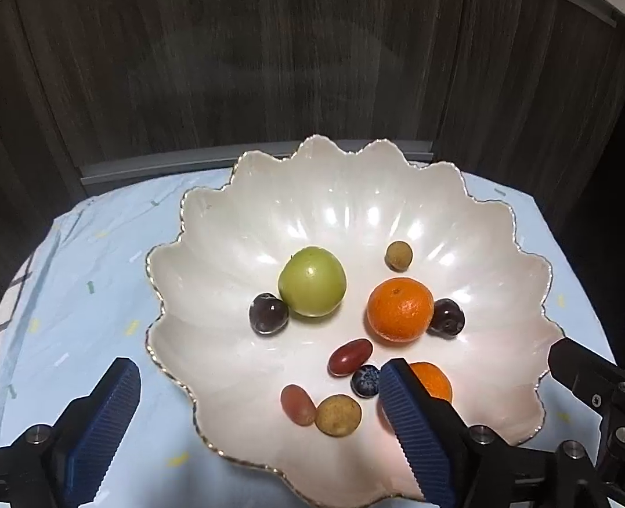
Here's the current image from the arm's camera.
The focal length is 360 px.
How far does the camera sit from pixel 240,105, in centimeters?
about 46.1 centimeters
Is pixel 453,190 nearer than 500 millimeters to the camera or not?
yep
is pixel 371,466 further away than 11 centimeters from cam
yep
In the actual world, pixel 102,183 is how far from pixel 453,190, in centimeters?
about 51.0 centimeters
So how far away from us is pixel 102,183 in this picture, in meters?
about 0.500 meters
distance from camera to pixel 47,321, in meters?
about 0.239 meters
